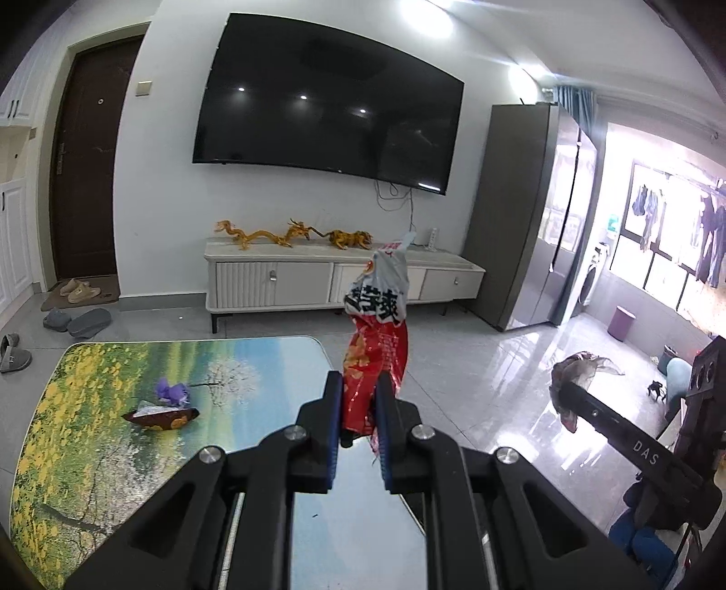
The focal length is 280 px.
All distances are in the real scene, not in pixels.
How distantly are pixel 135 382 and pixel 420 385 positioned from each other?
3.683 feet

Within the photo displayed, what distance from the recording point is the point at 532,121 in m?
1.36

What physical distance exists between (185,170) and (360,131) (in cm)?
96.3

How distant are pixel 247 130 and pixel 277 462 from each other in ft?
4.80

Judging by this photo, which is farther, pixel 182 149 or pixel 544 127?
pixel 544 127

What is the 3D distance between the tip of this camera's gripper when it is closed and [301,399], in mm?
327

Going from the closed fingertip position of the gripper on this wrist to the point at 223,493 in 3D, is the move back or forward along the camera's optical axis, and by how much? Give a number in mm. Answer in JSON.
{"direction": "back", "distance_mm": 73}

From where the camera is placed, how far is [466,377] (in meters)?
1.33

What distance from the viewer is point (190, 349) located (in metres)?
0.46

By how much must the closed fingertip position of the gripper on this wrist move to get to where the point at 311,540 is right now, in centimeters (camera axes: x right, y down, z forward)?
(-5.1, 22.0, 8.9)

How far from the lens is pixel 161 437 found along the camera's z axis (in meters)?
0.28

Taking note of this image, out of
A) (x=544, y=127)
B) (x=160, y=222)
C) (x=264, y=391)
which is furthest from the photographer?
(x=544, y=127)

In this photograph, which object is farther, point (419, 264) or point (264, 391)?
point (419, 264)

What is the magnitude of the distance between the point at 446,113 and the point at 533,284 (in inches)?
53.69

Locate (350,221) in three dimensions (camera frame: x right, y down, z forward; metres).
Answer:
(-0.052, -0.512, 1.640)

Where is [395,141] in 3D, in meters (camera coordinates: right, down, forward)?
(0.216, -0.978, 1.440)

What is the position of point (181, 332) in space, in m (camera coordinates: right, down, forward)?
(-0.903, 0.136, 1.206)

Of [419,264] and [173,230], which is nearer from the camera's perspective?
[173,230]

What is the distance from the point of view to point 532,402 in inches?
47.28

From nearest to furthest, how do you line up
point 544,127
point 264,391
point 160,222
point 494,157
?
point 264,391 → point 160,222 → point 544,127 → point 494,157

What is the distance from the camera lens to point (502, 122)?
158.3cm

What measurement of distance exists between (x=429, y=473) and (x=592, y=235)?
2.92 meters

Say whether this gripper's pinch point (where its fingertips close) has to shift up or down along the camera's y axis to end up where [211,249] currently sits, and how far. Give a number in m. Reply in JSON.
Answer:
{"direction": "up", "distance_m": 0.301}

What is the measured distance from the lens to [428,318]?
1.88m

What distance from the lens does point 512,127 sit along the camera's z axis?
152.5 centimetres

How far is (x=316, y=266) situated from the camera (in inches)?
53.83

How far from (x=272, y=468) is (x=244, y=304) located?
1331mm
